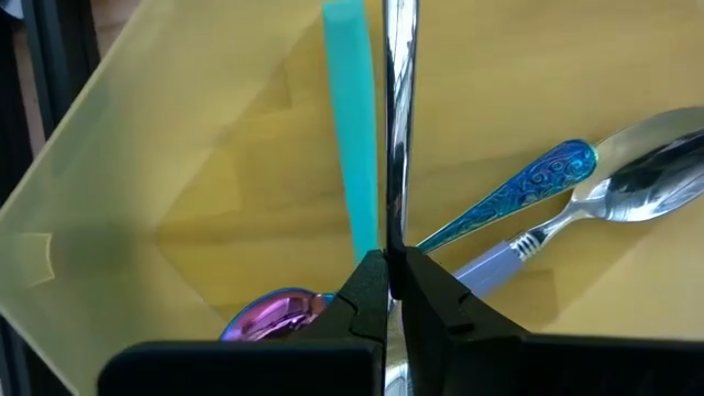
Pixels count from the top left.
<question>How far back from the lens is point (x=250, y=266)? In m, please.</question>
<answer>Somewhere near 0.174 m.</answer>
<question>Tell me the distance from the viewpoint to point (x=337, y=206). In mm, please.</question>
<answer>That's 162 mm.</answer>
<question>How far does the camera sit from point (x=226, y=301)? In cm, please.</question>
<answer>About 17.8 cm.</answer>
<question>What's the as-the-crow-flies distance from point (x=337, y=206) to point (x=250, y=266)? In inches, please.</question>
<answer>Estimated: 2.1 in.</answer>
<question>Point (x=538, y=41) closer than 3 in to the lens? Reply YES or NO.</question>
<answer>NO</answer>
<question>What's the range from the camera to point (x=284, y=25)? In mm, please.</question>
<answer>The depth is 161 mm.</answer>
